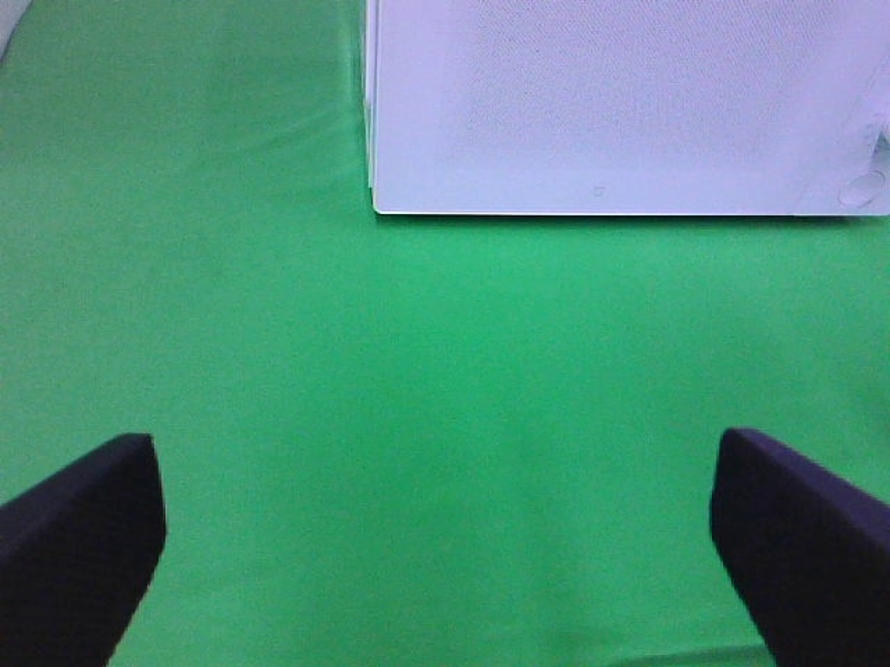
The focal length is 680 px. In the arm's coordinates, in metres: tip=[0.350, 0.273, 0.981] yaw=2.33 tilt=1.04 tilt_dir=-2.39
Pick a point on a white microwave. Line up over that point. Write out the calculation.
White microwave: at (626, 97)
Spot straight below the gripper: below the image
Error right in the image ≈ 0.124 m
Error up in the image ≈ 0.329 m
Image right, in the arm's axes = (cos(yaw), sin(yaw)) = (cos(2.33), sin(2.33)) = (-0.688, 0.725)
Image up, in the arm's axes = (-sin(yaw), cos(yaw)) = (-0.725, -0.688)
Move = error right × image right + error up × image up = 0.124 × (-0.688, 0.725) + 0.329 × (-0.725, -0.688) = (-0.324, -0.136) m
Goal = tip + move = (0.350, 0.273) + (-0.324, -0.136) = (0.026, 0.137) m
Distance to move = √((-0.324)² + (-0.136)²) = 0.351 m
Already lined up (within 0.02 m)? 0.351 ≥ 0.02, so no
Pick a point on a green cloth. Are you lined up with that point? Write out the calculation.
Green cloth: at (417, 348)
Spot straight below the gripper: below the image
Error right in the image ≈ -0.003 m
Error up in the image ≈ 0.203 m
Image right, in the arm's axes = (cos(yaw), sin(yaw)) = (cos(2.33), sin(2.33)) = (-0.688, 0.725)
Image up, in the arm's axes = (-sin(yaw), cos(yaw)) = (-0.725, -0.688)
Move = error right × image right + error up × image up = -0.003 × (-0.688, 0.725) + 0.203 × (-0.725, -0.688) = (-0.145, -0.142) m
Goal = tip + move = (0.350, 0.273) + (-0.145, -0.142) = (0.205, 0.131) m
Distance to move = √((-0.145)² + (-0.142)²) = 0.203 m
Lined up (within 0.02 m)? 0.203 ≥ 0.02, so no
